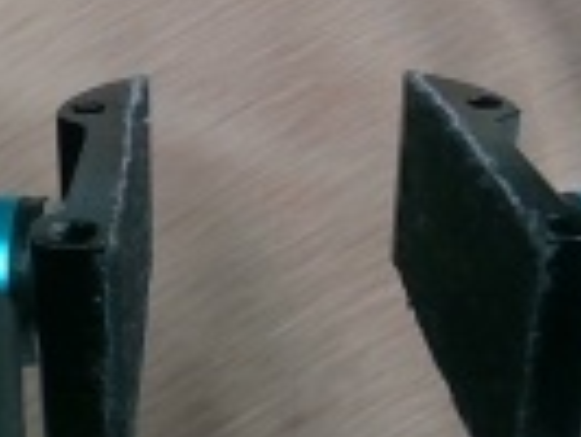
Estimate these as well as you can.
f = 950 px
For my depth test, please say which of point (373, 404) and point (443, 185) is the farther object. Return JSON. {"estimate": "point (373, 404)"}
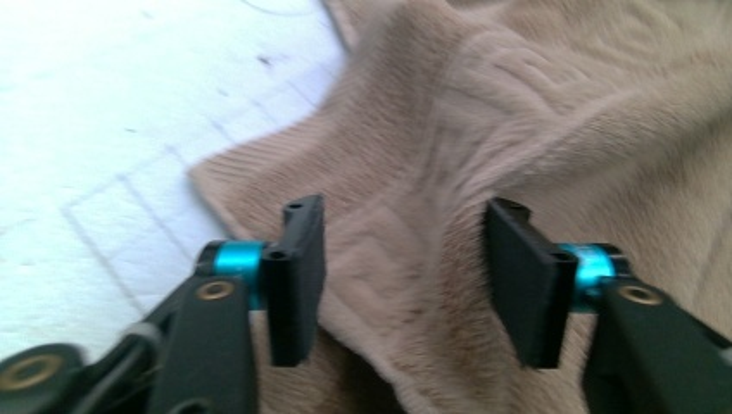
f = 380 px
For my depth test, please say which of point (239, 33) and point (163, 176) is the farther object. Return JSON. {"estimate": "point (239, 33)"}
